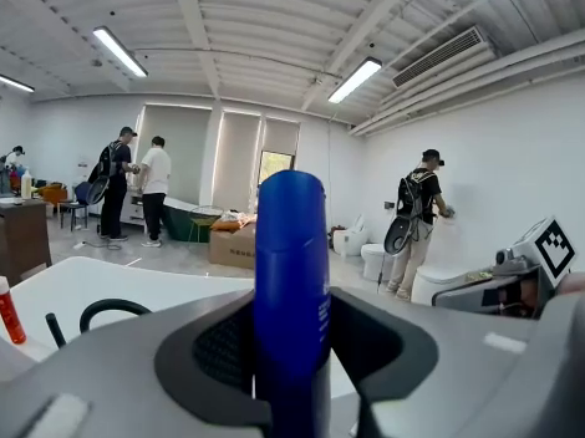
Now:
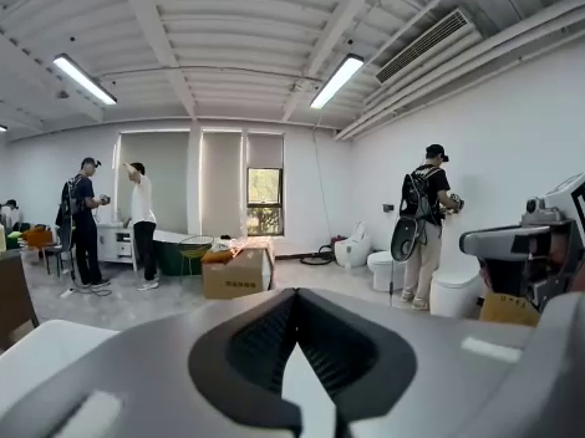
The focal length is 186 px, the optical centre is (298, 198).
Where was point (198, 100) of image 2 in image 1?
[224, 81]
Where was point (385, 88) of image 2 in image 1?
[400, 92]
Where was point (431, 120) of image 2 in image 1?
[441, 126]
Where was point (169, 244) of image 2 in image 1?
[182, 211]
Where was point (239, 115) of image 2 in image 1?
[260, 100]
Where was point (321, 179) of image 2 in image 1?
[330, 170]
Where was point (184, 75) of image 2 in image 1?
[214, 58]
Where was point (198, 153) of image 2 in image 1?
[217, 131]
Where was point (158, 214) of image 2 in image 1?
[172, 184]
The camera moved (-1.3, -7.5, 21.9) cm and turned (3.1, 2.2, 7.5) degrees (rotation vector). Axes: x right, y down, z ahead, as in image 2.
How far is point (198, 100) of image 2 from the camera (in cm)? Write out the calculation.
In image 1: (224, 81)
Lens distortion: too large to triangulate
Depth ≈ 293.0 cm
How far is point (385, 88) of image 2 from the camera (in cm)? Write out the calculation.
In image 1: (400, 92)
Lens distortion: too large to triangulate
Depth ≈ 249.8 cm
